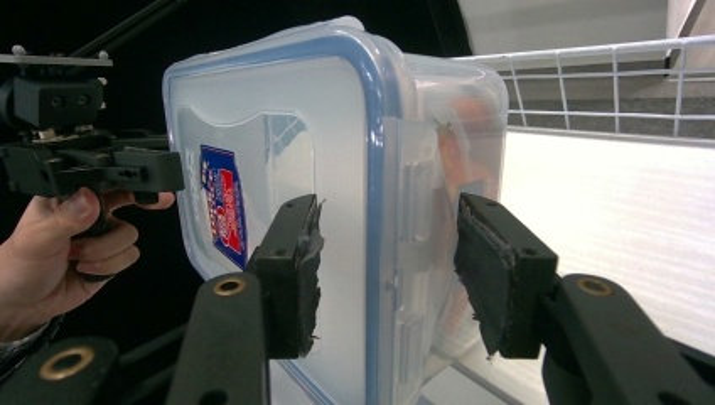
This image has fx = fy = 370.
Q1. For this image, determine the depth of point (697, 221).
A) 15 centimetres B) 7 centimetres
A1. A) 15 centimetres

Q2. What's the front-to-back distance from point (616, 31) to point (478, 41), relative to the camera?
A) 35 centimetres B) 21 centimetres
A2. A) 35 centimetres

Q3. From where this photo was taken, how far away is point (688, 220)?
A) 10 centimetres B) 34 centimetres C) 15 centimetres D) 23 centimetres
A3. C) 15 centimetres

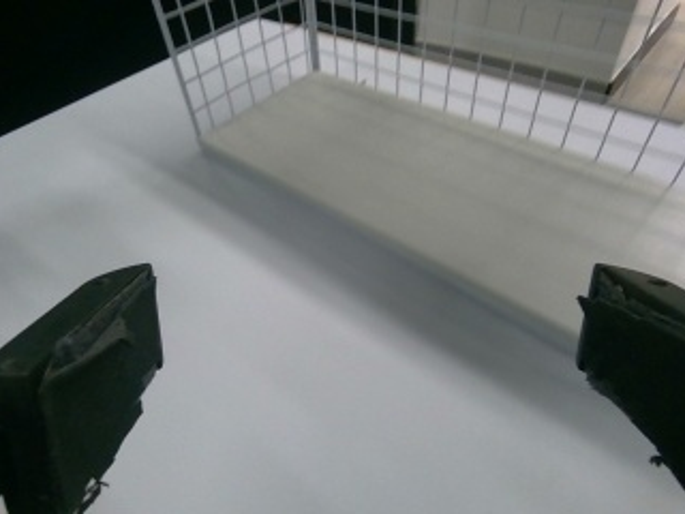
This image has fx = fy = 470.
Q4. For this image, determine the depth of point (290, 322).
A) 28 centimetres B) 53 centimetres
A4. A) 28 centimetres

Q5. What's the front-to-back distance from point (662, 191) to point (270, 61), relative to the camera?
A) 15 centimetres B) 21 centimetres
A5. B) 21 centimetres

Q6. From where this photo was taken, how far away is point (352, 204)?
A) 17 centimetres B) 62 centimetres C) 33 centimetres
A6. C) 33 centimetres

